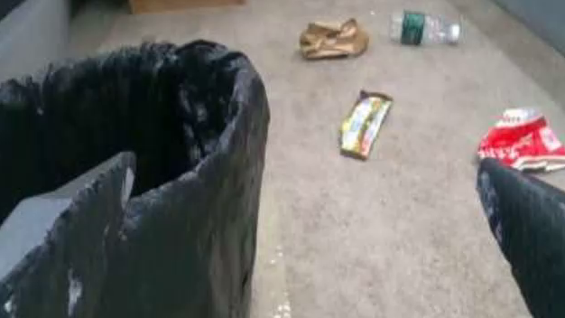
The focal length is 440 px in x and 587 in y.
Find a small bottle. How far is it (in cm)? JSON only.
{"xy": [414, 29], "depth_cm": 113.5}
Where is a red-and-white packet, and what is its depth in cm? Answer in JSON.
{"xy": [523, 140], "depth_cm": 76.4}
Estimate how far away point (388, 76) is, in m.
1.043
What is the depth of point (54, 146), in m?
0.431
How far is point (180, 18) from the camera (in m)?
1.432
